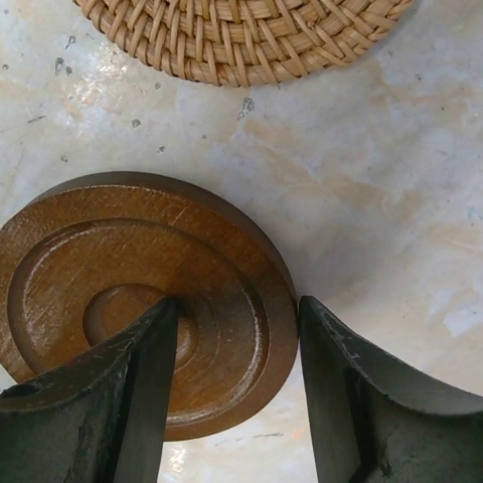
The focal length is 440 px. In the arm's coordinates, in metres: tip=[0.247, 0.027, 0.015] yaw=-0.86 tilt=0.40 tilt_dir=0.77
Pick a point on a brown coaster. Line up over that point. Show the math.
Brown coaster: at (125, 238)
Where the gripper would land: (237, 304)
Error right in the picture ≈ -0.035 m
Error up in the picture ≈ 0.027 m
Picture right, in the arm's axes = (cos(yaw), sin(yaw)) = (cos(-0.86), sin(-0.86)) = (0.652, -0.758)
Picture up, in the arm's axes = (-sin(yaw), cos(yaw)) = (0.758, 0.652)
Move = error right · picture right + error up · picture up = -0.035 · (0.652, -0.758) + 0.027 · (0.758, 0.652) = (-0.002, 0.044) m
Goal = tip + move = (0.247, 0.027) + (-0.002, 0.044) = (0.245, 0.071) m
Length of the move = √((-0.002)² + 0.044²) = 0.044 m
Already lined up (within 0.02 m)? 0.044 ≥ 0.02, so no
